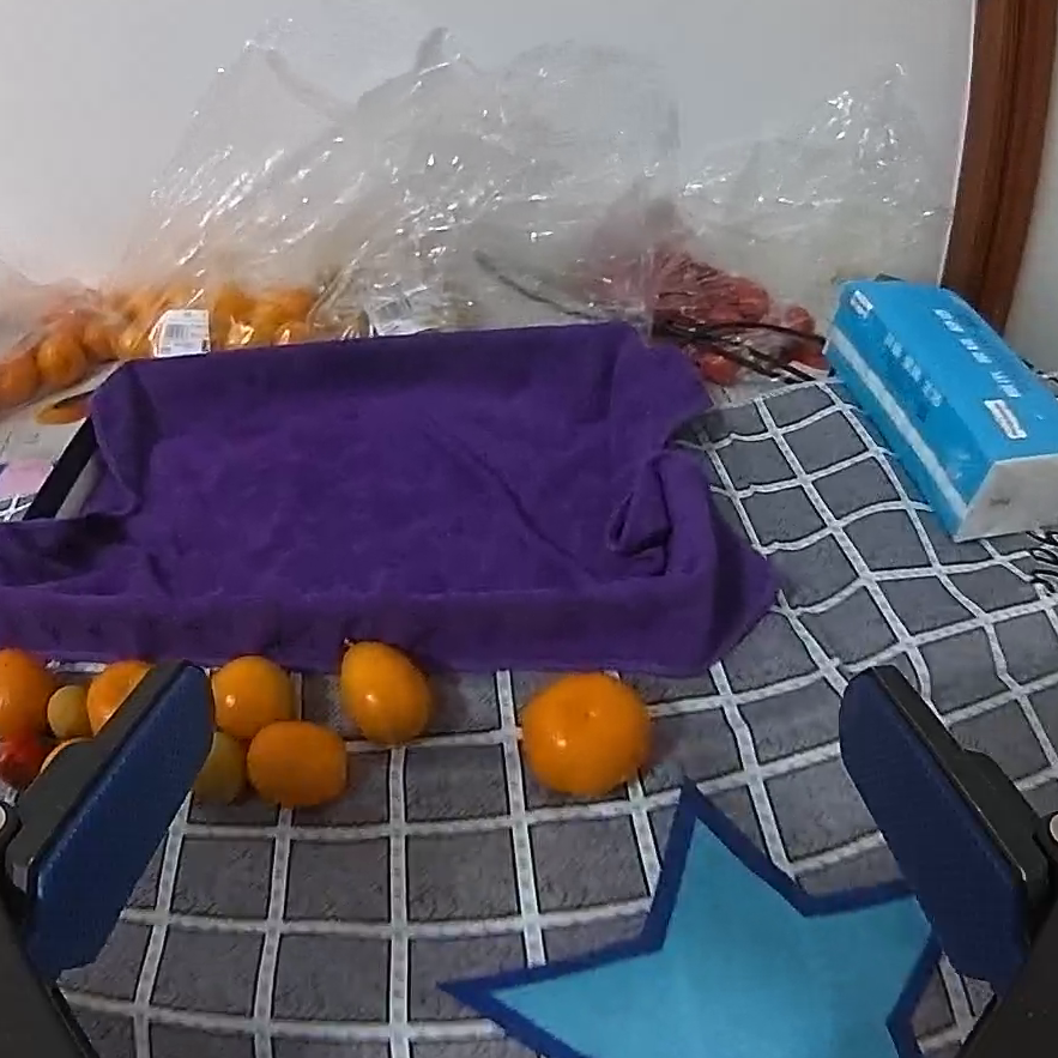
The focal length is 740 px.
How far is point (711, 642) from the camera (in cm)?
27.6
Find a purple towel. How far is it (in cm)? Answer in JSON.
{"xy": [455, 497], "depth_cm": 35.9}
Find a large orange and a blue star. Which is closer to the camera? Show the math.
Large orange: at (582, 730), depth ~ 22.6 cm
Blue star: at (742, 1038), depth ~ 16.0 cm
Compare the depths: 16.0 < 22.6
Answer: blue star
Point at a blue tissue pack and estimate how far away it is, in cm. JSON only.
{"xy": [962, 411], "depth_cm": 30.2}
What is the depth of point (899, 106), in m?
0.43
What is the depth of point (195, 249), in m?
0.46
